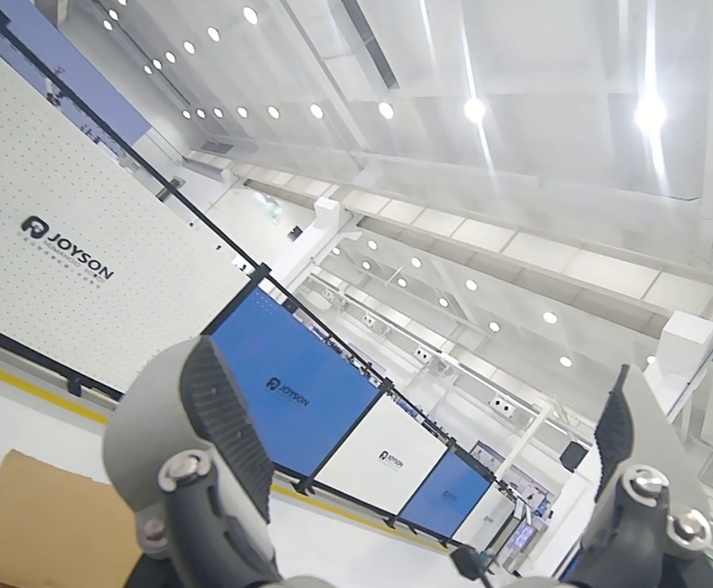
Depth to the spot at column 346, row 575, please. Roughly is fine.
Answer: 2.4 metres
What's the range from the camera to the spot at column 666, row 65? Roughly is fine.
Answer: 6.1 metres
What is the distance between the camera and the spot at column 276, row 360? Roughly is fine.
Answer: 2.8 metres
How far off is the spot at column 247, row 389 from whoever took this picture? Roughly is fine.
Answer: 2.7 metres
Find the distance between the spot at column 346, row 575 and the spot at column 276, row 360. Roughly is fine.
Answer: 1.5 metres
Which sits in front relative to the camera, the spot at column 276, row 27 or the spot at column 432, row 2?
Answer: the spot at column 432, row 2
